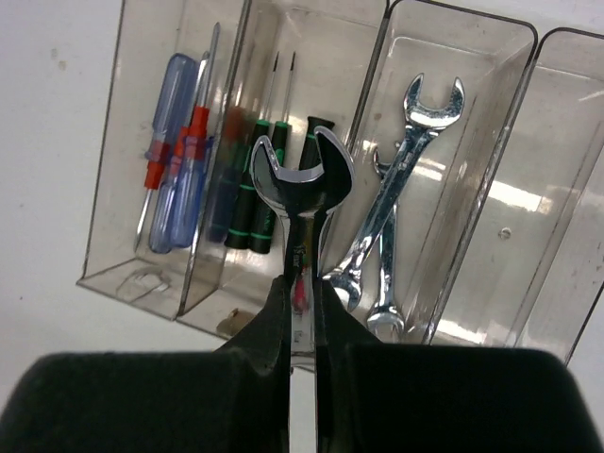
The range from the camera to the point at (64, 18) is 11.3 in.
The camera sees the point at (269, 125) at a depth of 10.7 in.
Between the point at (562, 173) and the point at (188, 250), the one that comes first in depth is the point at (562, 173).
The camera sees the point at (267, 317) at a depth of 4.0 in.
